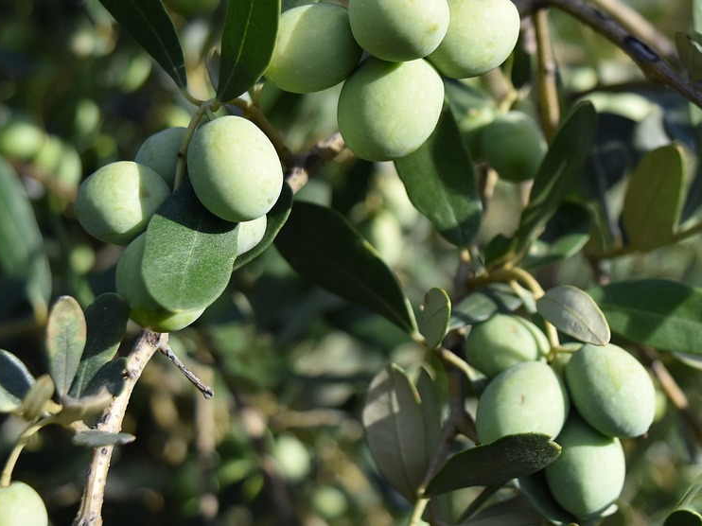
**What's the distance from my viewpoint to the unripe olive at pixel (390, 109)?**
Its depth is about 26.0 cm.

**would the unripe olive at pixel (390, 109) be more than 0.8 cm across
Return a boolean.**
true

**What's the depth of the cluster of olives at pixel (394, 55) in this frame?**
I'd say 25.5 cm.

